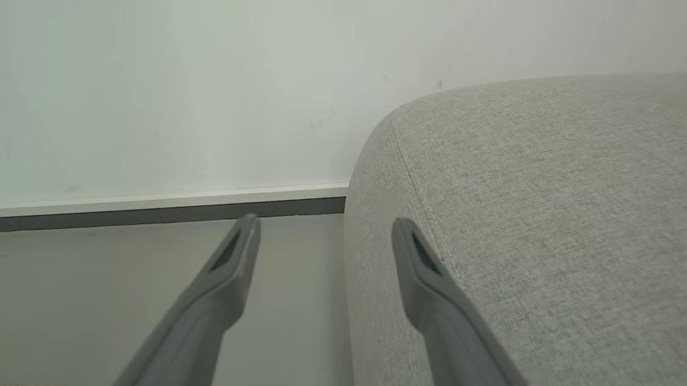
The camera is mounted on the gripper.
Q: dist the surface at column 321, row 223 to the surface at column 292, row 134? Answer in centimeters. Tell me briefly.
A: About 19.1cm apart.
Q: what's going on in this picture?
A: a gripper is pointing at a light grey fabric-covered piece that looks like furniture, next to a plain pale wall with a dark strip along its bottom.
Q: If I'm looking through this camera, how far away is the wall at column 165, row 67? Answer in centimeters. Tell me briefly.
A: About 50.2cm.
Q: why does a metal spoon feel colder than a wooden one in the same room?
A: metal carries heat away from your hand faster than wood does.
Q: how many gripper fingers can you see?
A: two
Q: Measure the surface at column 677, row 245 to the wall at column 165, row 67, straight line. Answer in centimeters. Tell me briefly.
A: ~58.8cm
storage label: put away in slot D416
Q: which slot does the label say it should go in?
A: slot D416
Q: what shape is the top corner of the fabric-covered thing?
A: rounded
